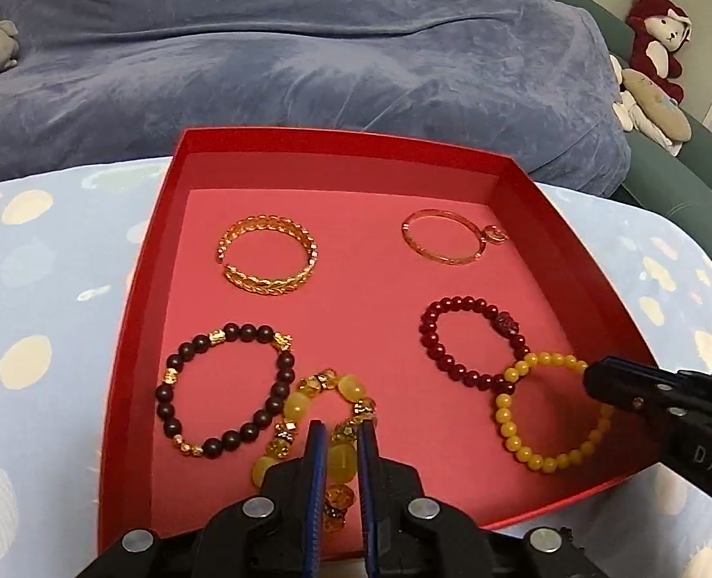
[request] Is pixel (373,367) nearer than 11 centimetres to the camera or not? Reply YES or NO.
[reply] NO.
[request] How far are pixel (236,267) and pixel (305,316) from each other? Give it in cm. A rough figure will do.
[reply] Around 5 centimetres.
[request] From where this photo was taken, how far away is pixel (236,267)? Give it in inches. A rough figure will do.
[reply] Around 8 inches.
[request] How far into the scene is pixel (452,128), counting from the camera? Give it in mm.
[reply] Around 766 millimetres.
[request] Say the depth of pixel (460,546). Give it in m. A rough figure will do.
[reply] Around 0.06 metres.
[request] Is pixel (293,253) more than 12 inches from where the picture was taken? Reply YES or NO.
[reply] NO.
